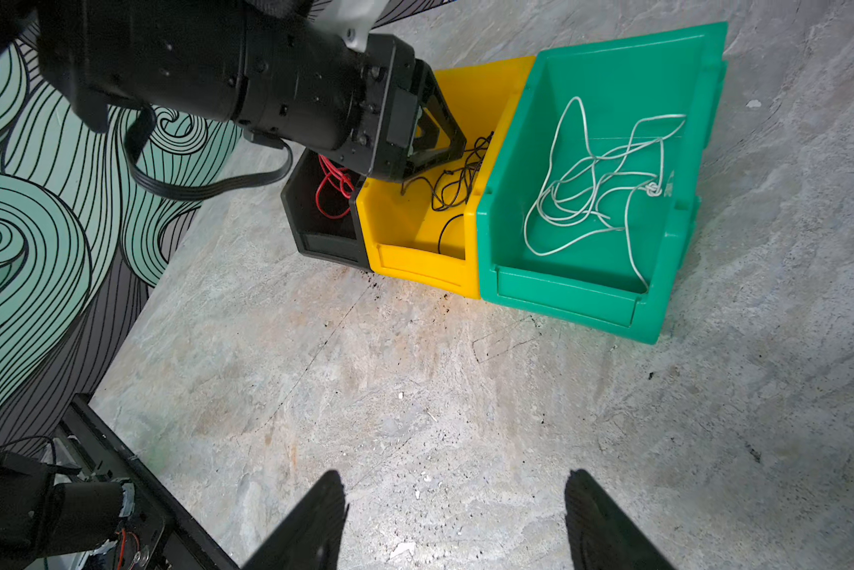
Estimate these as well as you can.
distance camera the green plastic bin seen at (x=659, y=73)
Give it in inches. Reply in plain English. Around 9.0 inches.
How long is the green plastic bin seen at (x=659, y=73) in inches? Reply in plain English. around 7.2 inches
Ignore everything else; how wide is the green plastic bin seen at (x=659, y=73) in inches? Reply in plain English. Looks like 4.8 inches.
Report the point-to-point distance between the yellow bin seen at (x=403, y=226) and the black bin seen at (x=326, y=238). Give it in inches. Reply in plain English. It's about 3.3 inches.
